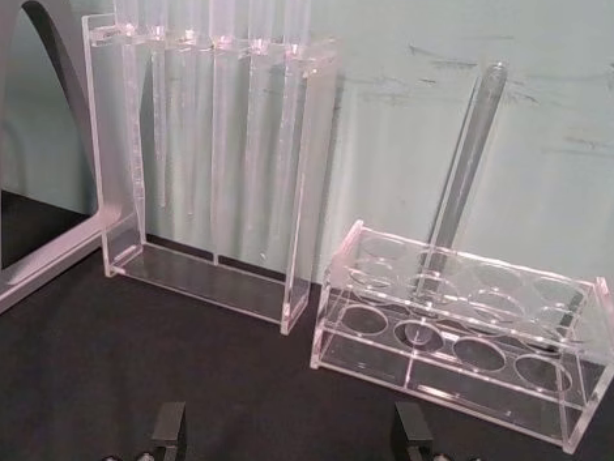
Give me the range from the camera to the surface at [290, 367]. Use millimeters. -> 324mm.
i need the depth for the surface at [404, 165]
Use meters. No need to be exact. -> 0.36m.
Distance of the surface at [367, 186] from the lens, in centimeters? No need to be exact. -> 37cm.
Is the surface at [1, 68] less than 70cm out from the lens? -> Yes.
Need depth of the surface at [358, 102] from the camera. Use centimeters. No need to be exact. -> 35cm.
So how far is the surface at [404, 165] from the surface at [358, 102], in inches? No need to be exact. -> 2in.
